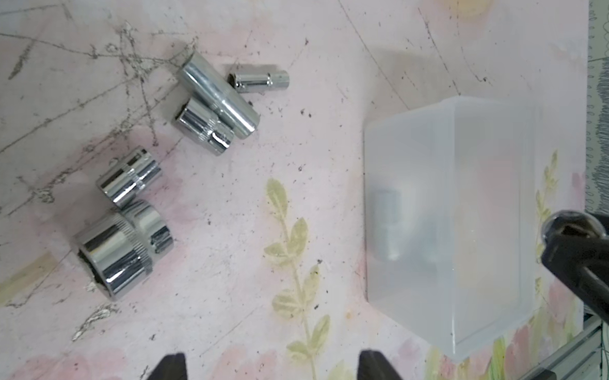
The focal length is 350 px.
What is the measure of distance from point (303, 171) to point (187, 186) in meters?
0.079

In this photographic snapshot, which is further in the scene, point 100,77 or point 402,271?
point 402,271

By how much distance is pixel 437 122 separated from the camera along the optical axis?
0.211 meters

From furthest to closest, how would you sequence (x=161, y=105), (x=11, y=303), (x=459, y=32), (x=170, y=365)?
(x=459, y=32)
(x=161, y=105)
(x=11, y=303)
(x=170, y=365)

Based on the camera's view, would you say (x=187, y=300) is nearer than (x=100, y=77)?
No

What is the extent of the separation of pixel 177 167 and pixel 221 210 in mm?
34

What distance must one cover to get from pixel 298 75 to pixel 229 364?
6.72 inches

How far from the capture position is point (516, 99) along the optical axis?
414mm

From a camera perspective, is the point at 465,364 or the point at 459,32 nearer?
the point at 459,32

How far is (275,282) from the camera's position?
0.220 meters

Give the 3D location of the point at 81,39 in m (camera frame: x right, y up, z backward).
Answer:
(-0.102, 0.064, -0.146)

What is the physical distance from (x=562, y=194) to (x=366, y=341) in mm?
394

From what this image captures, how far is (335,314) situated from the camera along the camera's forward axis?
0.254 meters

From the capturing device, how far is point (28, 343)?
14.1cm

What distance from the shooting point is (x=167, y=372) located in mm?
84

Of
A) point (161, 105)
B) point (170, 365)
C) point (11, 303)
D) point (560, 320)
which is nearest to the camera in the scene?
point (170, 365)

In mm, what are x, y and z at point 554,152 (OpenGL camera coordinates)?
(321, 46, -484)

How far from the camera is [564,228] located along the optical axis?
204 mm

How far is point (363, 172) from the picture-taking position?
0.868 feet

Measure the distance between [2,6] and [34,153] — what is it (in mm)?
57

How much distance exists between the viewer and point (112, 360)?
16.2 cm

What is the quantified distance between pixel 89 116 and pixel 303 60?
0.132 metres

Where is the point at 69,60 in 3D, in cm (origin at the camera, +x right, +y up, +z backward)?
(-10.5, 5.4, -14.4)
